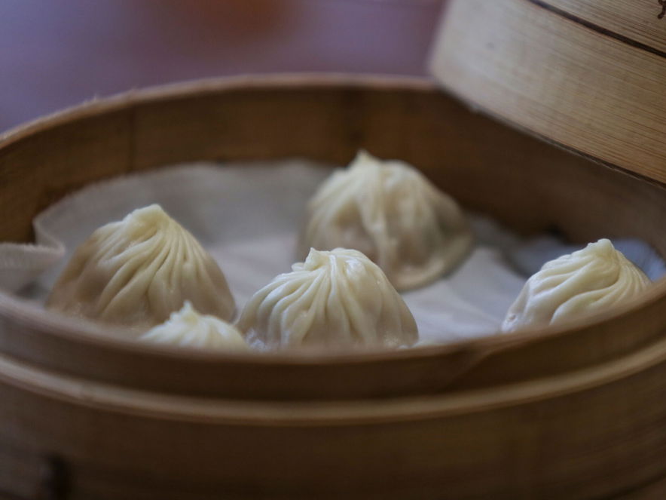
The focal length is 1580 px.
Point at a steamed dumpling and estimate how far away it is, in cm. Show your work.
Position in the image: (141, 273)
Opposite edges: (58, 278), (221, 271)
Size in pixels = sqrt((221 - 58)**2 + (278 - 271)**2) = 163 px
True size ~ 4.4 cm
Distance = focal length * true size / size in pixels = 1580 * 4.4 / 163 = 42.7 cm
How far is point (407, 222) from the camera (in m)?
0.487
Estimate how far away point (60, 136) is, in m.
0.455
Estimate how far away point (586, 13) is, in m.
0.437
